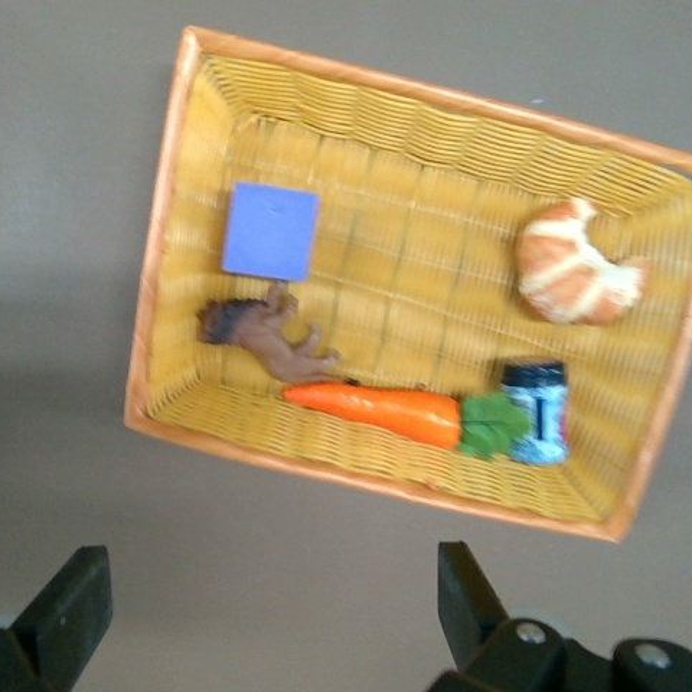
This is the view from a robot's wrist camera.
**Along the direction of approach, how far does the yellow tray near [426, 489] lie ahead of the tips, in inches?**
The yellow tray near [426, 489] is 9.8 in ahead.

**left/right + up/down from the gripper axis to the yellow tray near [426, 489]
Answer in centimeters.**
It's 9.8 cm right and 7.7 cm down.

